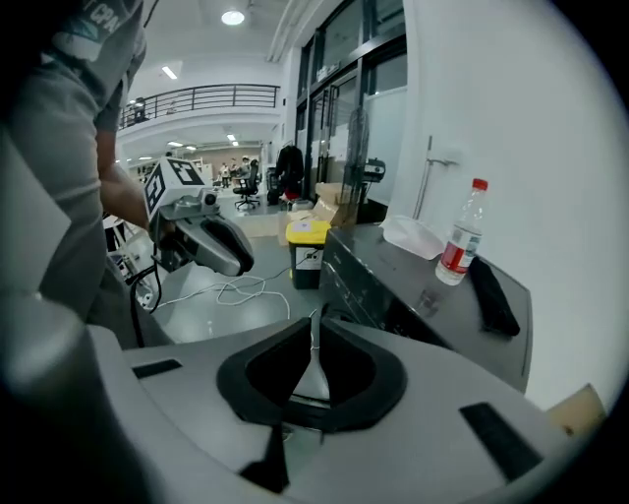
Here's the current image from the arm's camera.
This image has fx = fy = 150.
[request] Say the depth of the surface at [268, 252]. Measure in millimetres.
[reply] Roughly 1982 millimetres
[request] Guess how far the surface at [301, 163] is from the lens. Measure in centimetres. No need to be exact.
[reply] Roughly 332 centimetres
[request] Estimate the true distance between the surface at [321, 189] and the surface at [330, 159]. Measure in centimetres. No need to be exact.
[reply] Roughly 111 centimetres
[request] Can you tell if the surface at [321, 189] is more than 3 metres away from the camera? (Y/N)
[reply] N
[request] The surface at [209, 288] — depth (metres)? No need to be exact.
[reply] Roughly 1.29 metres
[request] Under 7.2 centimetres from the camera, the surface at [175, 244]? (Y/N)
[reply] N
